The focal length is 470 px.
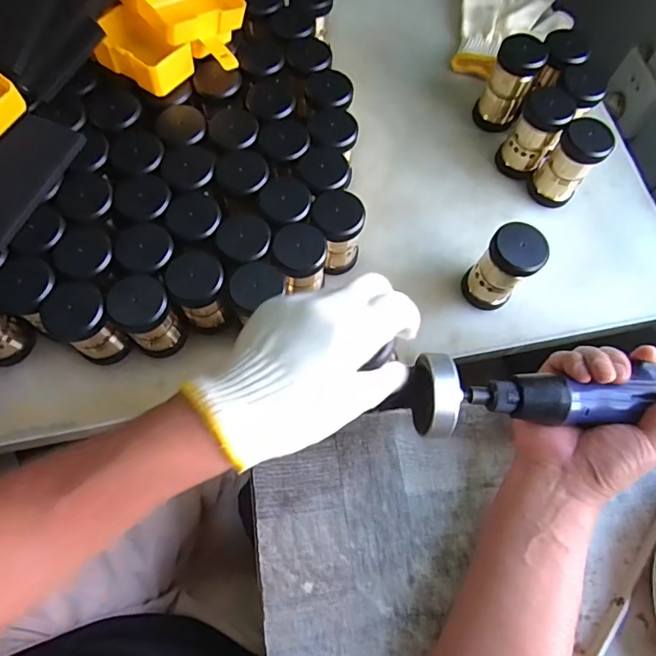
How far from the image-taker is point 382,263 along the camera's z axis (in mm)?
460

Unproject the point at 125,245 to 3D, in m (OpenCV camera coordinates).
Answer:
(-0.161, -0.066, 0.375)

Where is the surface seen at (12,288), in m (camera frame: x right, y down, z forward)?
(-0.239, -0.030, 0.356)

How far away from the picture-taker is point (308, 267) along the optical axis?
0.375 metres

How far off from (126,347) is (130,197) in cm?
12.7

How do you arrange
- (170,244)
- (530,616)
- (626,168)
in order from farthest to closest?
(626,168) → (170,244) → (530,616)

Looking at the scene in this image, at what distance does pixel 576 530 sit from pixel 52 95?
20.87 inches

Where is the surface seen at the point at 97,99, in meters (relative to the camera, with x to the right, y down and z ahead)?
(-0.210, -0.208, 0.429)

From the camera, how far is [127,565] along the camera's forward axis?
428mm

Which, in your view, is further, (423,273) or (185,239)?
(423,273)

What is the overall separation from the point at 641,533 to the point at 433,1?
0.610 meters

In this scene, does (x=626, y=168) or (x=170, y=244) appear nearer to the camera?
(x=170, y=244)

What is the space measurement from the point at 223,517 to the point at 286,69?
47.2 cm

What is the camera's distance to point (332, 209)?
39.3 centimetres

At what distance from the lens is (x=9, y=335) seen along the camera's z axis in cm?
39.2

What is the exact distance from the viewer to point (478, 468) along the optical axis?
0.397m

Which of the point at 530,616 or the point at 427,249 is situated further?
the point at 427,249

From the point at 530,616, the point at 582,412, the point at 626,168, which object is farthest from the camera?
the point at 626,168

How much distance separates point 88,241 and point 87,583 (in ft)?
0.974

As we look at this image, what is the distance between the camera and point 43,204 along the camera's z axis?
383 mm

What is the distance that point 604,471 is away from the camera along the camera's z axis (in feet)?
1.074

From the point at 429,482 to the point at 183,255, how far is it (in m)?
0.272

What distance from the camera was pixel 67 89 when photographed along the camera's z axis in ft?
1.389
